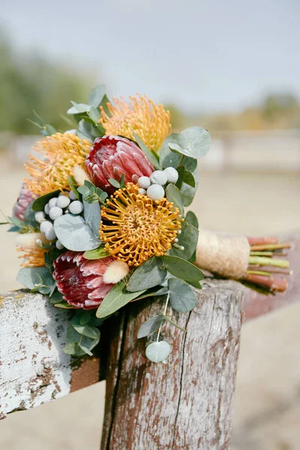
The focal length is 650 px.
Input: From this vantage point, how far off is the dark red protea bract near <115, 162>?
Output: 773 millimetres
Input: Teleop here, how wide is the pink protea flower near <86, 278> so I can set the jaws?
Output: 69 millimetres
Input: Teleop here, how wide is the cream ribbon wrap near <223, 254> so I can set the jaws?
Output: 59 millimetres
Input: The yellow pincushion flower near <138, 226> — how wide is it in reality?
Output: 94 millimetres
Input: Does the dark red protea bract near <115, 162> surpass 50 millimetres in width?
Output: Yes
